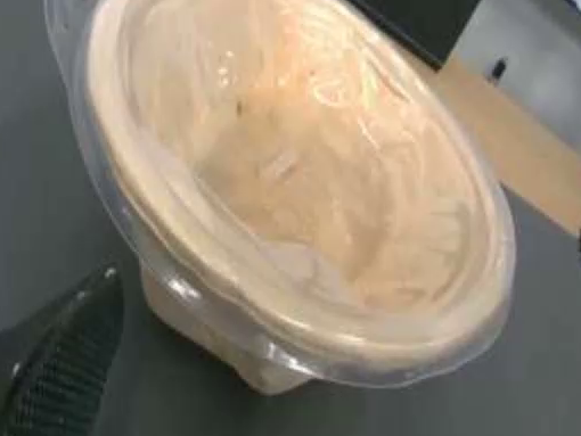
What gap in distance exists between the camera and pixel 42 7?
0.278m

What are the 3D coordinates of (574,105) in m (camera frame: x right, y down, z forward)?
(1.469, -0.437, 2.806)

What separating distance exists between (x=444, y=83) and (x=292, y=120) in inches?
15.32

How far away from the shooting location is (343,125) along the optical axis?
0.890 ft

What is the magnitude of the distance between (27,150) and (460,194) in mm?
179

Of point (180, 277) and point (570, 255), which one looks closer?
point (180, 277)

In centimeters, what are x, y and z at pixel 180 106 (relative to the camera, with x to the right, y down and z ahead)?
(-4.2, -3.2, 21.5)

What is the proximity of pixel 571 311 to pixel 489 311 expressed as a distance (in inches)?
11.41

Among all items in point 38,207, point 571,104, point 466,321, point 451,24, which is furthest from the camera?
point 571,104

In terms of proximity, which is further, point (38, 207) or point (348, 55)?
point (348, 55)

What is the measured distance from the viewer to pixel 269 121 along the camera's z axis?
0.853ft

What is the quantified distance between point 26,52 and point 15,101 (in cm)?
3.0

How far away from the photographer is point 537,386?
1.061 feet

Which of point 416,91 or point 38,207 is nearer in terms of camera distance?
point 38,207

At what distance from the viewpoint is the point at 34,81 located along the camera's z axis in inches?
9.80

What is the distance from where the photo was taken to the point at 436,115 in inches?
10.82

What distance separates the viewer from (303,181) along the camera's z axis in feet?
0.828

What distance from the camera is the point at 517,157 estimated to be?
0.591 m

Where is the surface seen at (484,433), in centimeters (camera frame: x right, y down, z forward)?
(9.7, 8.0, 27.2)

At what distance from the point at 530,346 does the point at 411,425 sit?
0.141m

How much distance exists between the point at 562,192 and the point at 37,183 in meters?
0.556

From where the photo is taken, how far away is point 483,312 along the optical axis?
170 mm

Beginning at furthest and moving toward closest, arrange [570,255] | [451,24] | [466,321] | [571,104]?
[571,104], [451,24], [570,255], [466,321]
